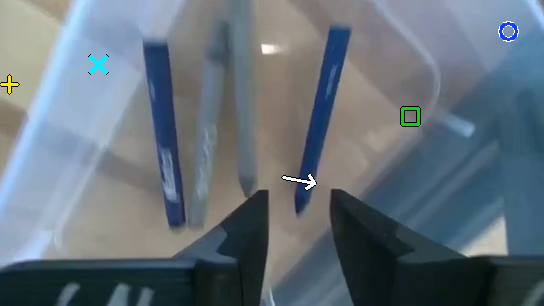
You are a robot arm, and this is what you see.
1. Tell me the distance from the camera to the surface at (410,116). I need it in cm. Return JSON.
{"answer_cm": 13.7}
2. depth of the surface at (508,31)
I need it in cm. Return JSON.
{"answer_cm": 12.6}
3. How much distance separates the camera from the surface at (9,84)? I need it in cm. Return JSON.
{"answer_cm": 9.2}
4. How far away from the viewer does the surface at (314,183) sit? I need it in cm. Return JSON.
{"answer_cm": 13.2}
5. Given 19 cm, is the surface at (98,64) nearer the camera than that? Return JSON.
{"answer": true}
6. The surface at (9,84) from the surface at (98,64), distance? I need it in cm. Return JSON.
{"answer_cm": 2.9}
